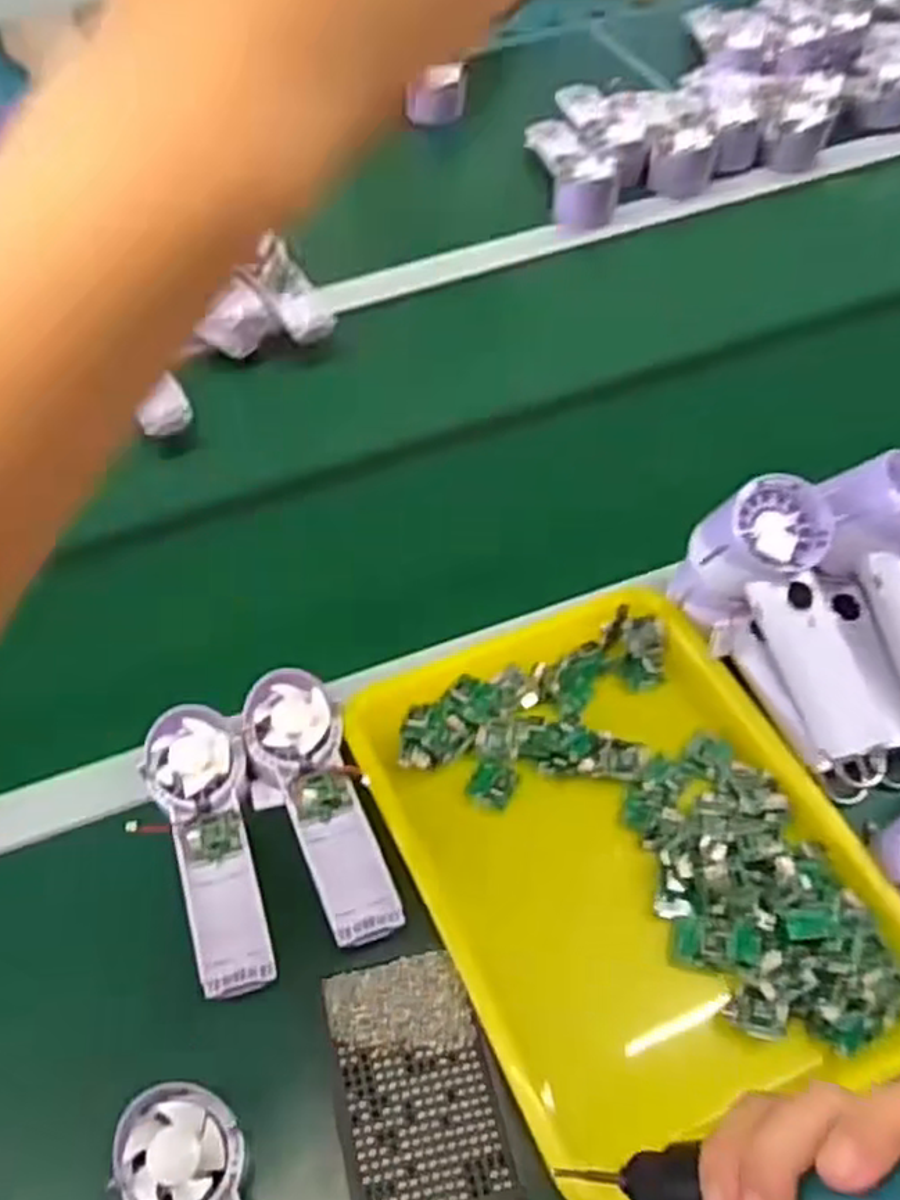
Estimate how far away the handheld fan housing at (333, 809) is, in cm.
56.5
